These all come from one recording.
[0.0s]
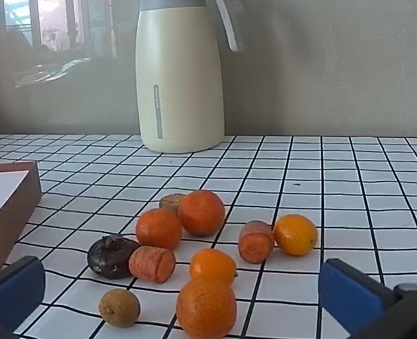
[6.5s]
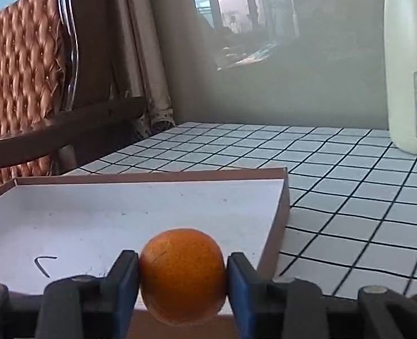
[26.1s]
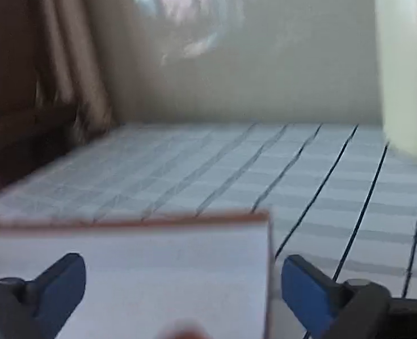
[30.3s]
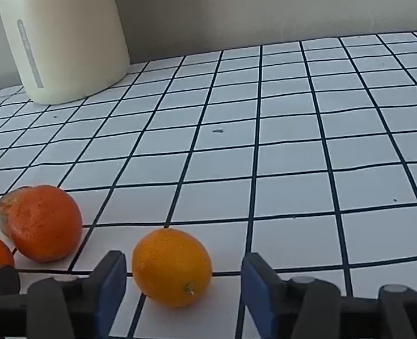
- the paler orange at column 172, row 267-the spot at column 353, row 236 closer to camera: paler orange at column 172, row 267
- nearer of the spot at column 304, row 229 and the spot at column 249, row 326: spot at column 249, row 326
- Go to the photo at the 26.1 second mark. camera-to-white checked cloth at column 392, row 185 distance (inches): 13.9
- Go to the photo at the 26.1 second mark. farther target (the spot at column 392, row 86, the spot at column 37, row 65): spot at column 37, row 65
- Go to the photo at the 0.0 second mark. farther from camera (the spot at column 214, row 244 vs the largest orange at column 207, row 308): spot at column 214, row 244
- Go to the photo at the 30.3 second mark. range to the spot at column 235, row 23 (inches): 20.1
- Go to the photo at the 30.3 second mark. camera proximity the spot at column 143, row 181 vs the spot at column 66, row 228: spot at column 66, row 228
